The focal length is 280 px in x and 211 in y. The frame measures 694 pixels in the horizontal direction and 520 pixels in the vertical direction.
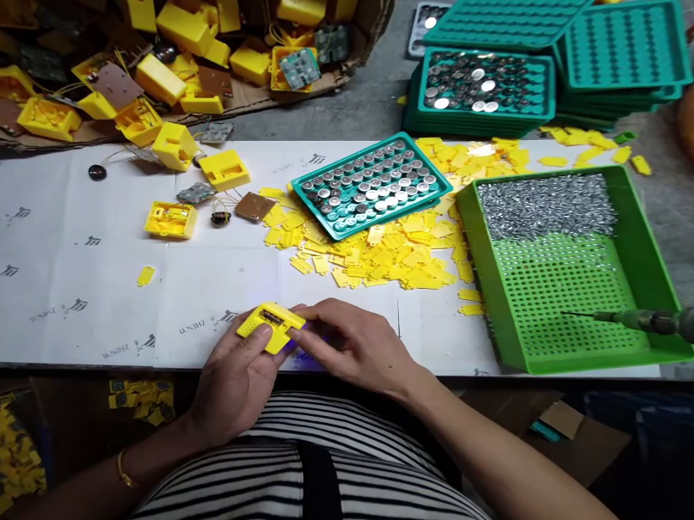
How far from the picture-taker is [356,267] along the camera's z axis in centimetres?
30.1

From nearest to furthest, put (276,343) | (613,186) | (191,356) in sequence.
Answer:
(276,343)
(191,356)
(613,186)

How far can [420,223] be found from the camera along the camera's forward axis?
1.063 ft

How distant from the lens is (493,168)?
0.353 metres

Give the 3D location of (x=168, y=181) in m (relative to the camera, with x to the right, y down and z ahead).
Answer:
(-0.204, -0.120, 0.286)

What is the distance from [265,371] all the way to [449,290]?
0.216 meters

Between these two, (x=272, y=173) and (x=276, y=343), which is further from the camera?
(x=272, y=173)

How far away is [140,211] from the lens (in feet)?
0.902

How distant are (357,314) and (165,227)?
231 millimetres

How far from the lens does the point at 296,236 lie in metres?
0.295

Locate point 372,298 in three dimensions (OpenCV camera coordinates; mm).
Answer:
(24, 54, 304)

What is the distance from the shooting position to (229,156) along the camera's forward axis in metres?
0.286

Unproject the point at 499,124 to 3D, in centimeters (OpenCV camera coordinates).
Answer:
(14.7, -18.2, 34.0)

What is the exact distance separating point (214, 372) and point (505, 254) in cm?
31.4

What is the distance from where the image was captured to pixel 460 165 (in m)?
0.345

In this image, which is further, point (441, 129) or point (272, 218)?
point (441, 129)

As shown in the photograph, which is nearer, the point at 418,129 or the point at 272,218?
the point at 272,218

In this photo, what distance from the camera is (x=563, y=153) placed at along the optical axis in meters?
0.381

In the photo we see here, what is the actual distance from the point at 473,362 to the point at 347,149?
329 millimetres

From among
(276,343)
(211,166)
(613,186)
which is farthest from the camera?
(613,186)

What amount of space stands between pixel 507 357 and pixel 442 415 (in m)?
0.113

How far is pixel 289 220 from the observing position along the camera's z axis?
29.9cm

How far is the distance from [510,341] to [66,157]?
1.771ft
